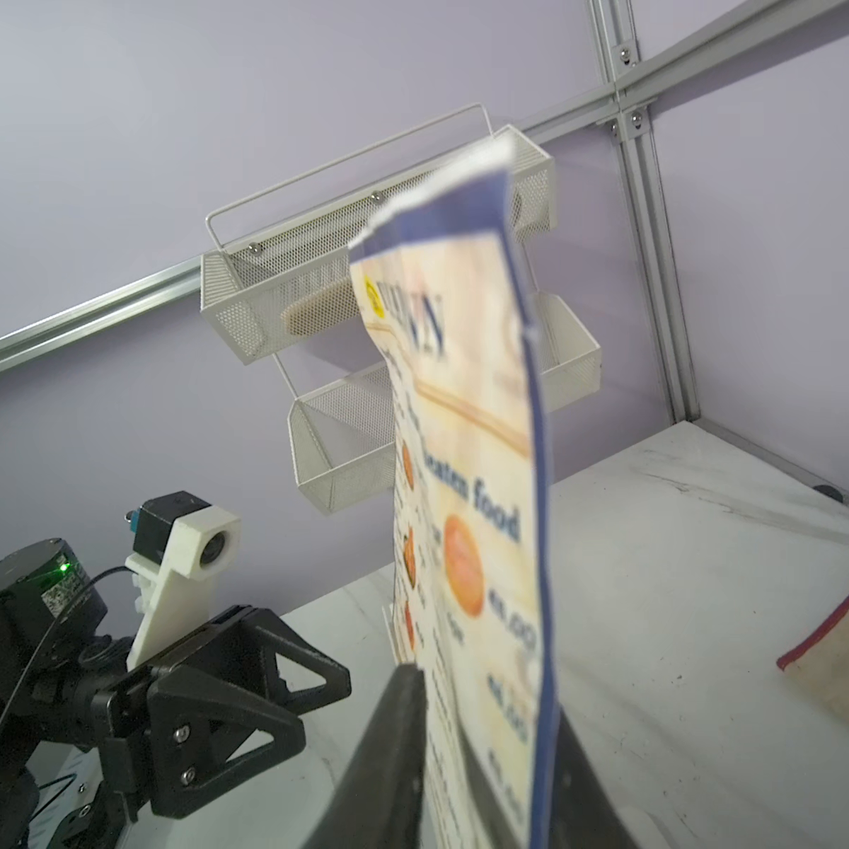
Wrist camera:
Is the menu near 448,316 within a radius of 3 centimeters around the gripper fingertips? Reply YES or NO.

NO

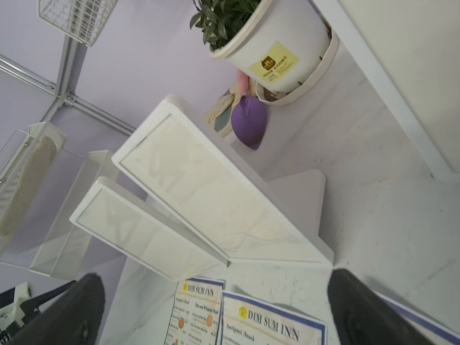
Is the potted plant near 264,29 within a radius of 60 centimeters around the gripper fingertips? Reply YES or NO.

YES

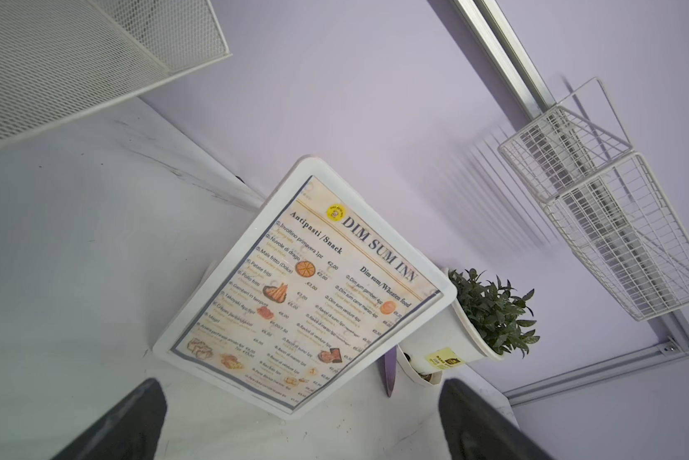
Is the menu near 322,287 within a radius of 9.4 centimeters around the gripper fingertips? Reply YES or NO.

NO

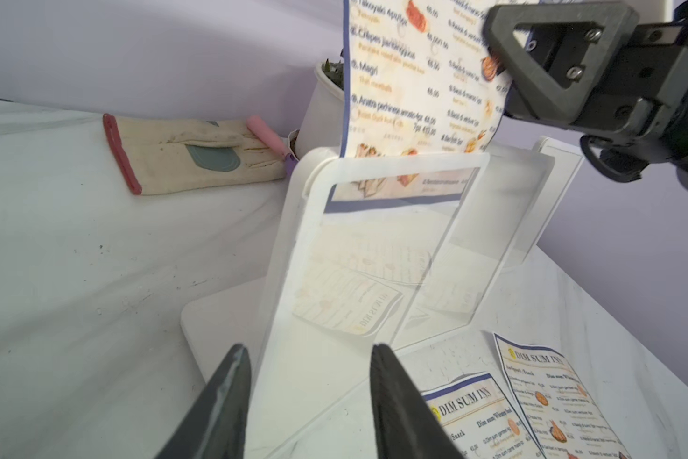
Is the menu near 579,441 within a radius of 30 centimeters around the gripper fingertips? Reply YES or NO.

NO

